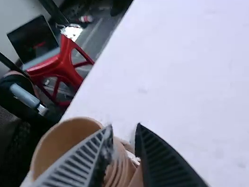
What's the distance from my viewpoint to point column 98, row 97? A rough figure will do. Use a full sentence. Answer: Point column 98, row 97 appears at a camera distance of 15 in.
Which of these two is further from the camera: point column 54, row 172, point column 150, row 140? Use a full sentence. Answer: Out of point column 54, row 172 and point column 150, row 140, the one further from the camera is point column 150, row 140.
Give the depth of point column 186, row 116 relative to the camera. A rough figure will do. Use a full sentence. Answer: Along the camera's viewing axis, point column 186, row 116 is 13 in out.
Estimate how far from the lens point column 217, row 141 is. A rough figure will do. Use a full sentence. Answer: From the lens, point column 217, row 141 is about 12 in away.
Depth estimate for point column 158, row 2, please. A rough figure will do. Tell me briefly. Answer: The depth of point column 158, row 2 is 17 in.
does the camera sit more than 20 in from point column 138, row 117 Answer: no
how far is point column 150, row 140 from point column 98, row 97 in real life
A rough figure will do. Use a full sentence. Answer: The real-world distance between point column 98, row 97 and point column 150, row 140 is approximately 11 in.
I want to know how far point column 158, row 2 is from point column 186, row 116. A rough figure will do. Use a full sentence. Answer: Measured point to point, point column 158, row 2 and point column 186, row 116 are 10 in apart.
